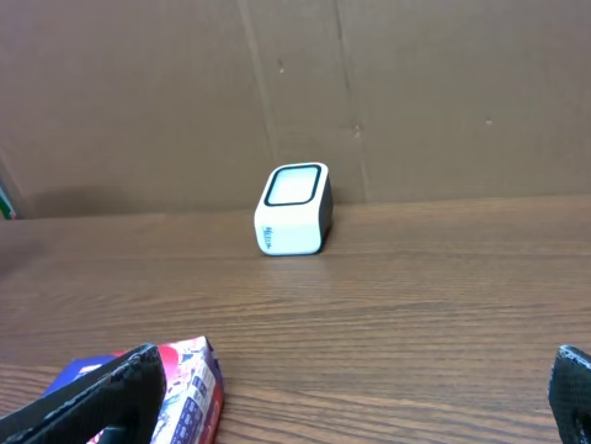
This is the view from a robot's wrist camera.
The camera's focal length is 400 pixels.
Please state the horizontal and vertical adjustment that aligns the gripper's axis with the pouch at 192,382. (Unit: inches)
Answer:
4.4 inches to the left, 5.6 inches down
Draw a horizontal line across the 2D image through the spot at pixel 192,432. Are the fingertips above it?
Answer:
yes
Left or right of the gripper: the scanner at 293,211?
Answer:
left
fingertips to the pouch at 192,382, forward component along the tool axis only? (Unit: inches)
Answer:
5.0 inches
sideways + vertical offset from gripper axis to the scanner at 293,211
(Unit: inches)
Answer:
3.2 inches to the left, 5.2 inches down
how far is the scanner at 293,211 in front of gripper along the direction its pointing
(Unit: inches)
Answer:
15.8 inches
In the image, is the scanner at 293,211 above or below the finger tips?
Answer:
above
